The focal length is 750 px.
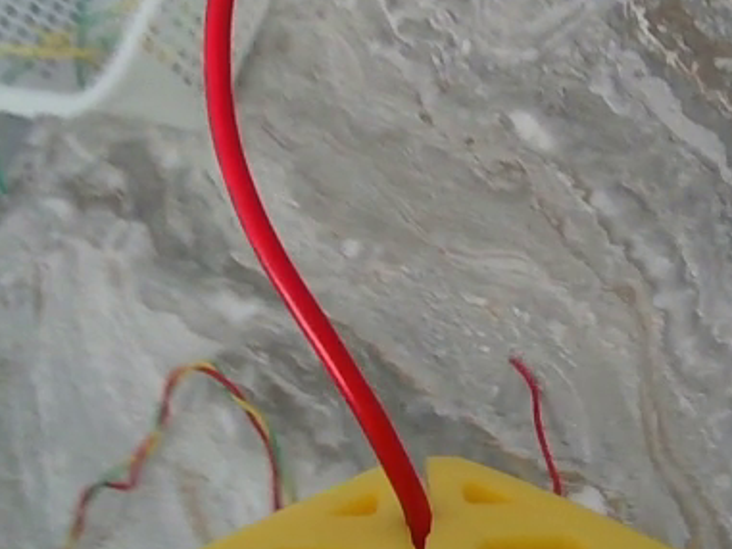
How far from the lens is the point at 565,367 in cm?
32.3

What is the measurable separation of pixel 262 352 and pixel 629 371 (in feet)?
0.65

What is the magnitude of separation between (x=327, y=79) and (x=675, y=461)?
291mm

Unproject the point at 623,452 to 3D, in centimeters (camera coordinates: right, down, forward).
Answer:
(10.3, 7.1, 30.0)

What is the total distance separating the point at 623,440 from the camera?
0.30m

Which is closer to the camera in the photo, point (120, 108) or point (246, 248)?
point (120, 108)

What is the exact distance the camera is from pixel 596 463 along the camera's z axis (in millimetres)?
305

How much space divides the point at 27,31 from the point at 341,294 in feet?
1.22

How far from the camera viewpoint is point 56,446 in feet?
1.59

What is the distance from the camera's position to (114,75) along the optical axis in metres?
0.39

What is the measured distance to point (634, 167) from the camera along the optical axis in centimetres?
33.1

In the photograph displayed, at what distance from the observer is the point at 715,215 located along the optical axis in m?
0.31

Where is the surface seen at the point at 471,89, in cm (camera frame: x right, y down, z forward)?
(5.7, -9.9, 39.4)

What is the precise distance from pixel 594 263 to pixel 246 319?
7.85 inches

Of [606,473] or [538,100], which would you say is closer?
[606,473]

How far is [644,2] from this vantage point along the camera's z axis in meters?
0.35

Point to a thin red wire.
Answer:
[283, 256]

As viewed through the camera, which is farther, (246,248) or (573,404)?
(246,248)
